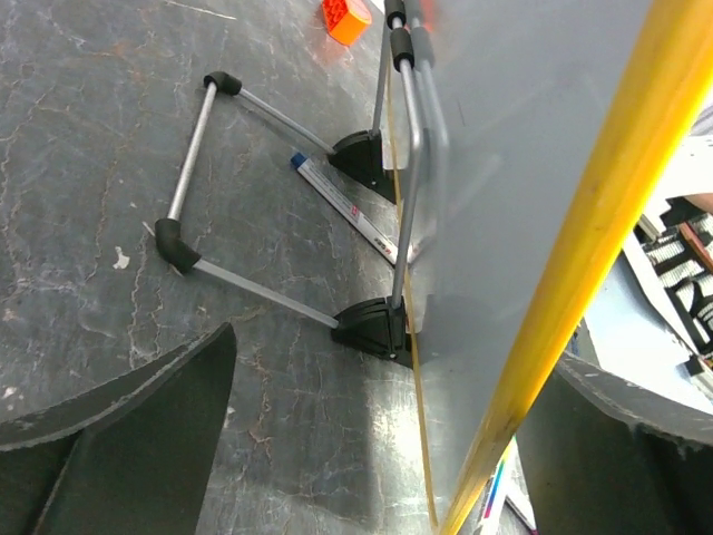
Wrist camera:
For this image, determine the depth of the spot at pixel [355, 320]. Measure in inches. 10.0 in.
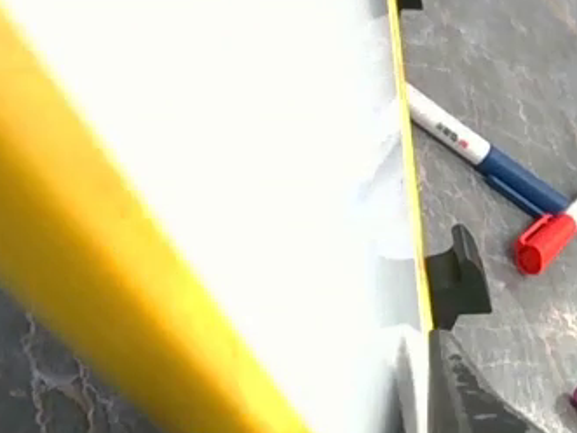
For this image, determine the depth of the spot at pixel [86, 334]. Measure in inches. 2.0 in.
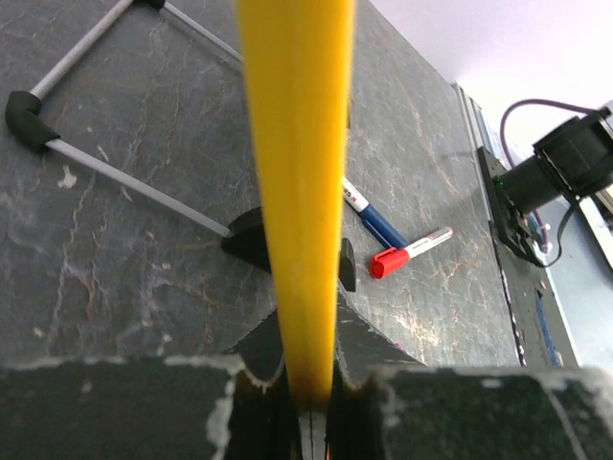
For this image, determine the depth of the spot at pixel [26, 235]. Measure in inches. 5.9 in.
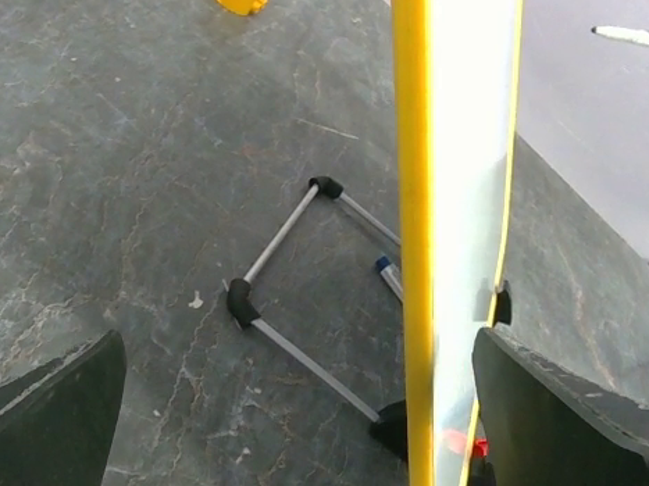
For this image, determine the depth of the spot at pixel [631, 283]. Measure in inches. 27.6 in.
